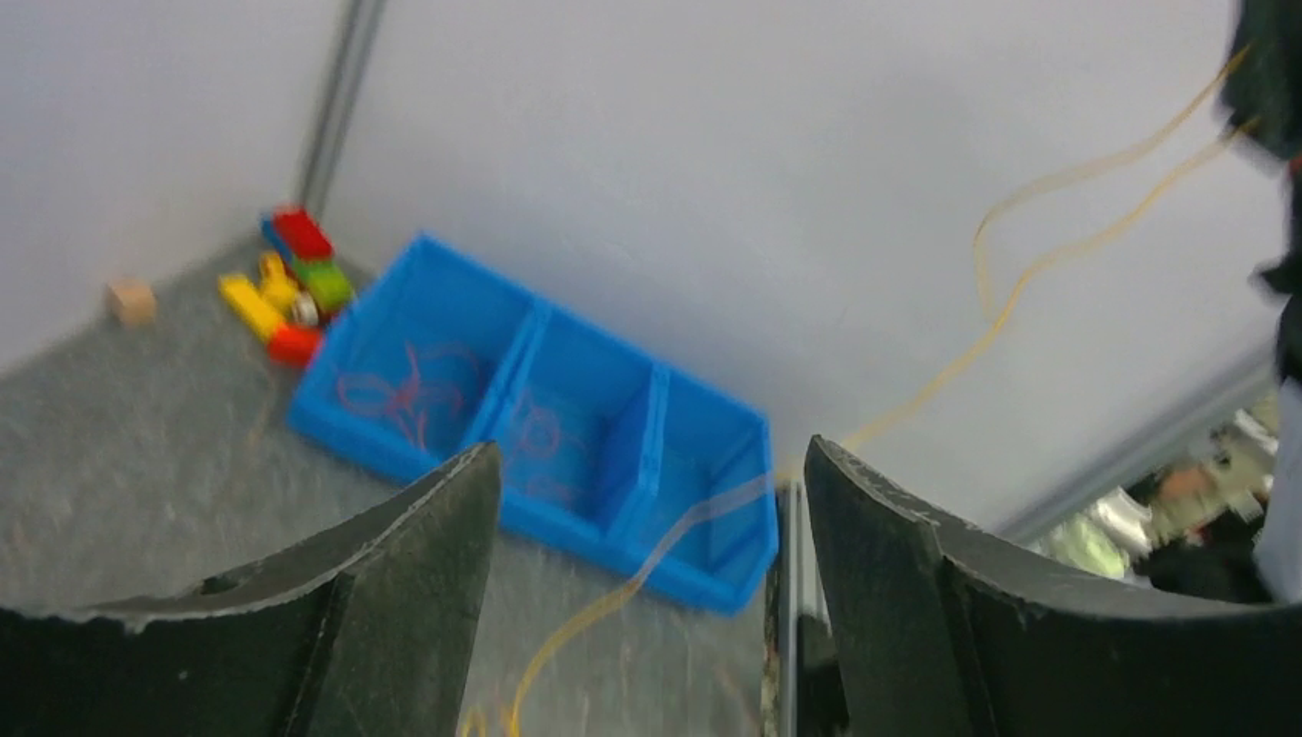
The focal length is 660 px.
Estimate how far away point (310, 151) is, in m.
0.75
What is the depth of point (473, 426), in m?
0.58
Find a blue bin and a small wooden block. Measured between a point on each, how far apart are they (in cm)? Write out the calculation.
Blue bin: pixel (404, 390), depth ≈ 68.3 cm
Small wooden block: pixel (132, 306), depth ≈ 57.1 cm
Gap in the image plane ≈ 21.1 cm
Depth gap = 68.3 - 57.1 = 11.2 cm
Straight-line distance = √(gap in the image plane² + depth gap²) = √(21.1² + 11.2²) = 23.9 cm
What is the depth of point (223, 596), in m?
0.07
